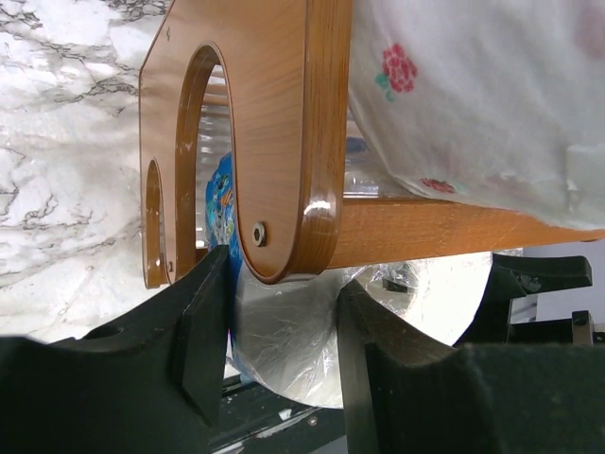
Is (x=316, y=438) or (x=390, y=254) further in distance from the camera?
(x=316, y=438)

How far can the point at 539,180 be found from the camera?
0.066m

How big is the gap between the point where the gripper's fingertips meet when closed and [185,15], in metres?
0.124

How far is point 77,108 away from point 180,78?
193 mm

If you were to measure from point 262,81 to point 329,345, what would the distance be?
0.285 feet

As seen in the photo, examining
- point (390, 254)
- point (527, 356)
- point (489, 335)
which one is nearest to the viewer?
point (527, 356)

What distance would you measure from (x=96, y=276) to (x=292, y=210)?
1.047 ft

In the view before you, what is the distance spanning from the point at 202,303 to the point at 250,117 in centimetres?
5.0

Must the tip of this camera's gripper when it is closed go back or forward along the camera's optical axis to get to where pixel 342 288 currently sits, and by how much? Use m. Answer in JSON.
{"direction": "back", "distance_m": 0.030}

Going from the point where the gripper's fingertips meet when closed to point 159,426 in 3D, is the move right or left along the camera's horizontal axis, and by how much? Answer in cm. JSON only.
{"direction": "left", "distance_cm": 1.6}

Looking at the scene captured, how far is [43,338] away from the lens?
322mm

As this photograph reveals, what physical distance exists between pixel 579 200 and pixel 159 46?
0.233 meters

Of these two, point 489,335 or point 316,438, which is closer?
point 489,335

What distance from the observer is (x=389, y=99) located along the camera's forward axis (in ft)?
0.258

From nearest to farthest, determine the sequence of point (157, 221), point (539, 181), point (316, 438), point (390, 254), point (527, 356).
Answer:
point (527, 356) < point (539, 181) < point (390, 254) < point (157, 221) < point (316, 438)

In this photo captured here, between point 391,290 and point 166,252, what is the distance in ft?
0.459

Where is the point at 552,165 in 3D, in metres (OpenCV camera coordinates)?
(0.041, -0.011, 0.061)

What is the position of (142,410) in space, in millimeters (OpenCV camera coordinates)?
(-24, 26, 53)

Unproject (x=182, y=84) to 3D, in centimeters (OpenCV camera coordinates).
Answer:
(-5.5, -6.6, 16.6)

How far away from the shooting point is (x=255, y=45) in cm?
9.4

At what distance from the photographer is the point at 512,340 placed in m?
0.246

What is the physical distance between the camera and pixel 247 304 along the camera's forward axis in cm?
11.3

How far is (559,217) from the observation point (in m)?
0.075

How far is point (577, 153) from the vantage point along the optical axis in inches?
2.19

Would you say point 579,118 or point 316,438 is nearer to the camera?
point 579,118

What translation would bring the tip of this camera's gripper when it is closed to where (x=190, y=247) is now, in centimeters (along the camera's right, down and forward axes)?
(-5.5, -1.0, 4.8)

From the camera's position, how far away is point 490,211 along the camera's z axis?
126 millimetres
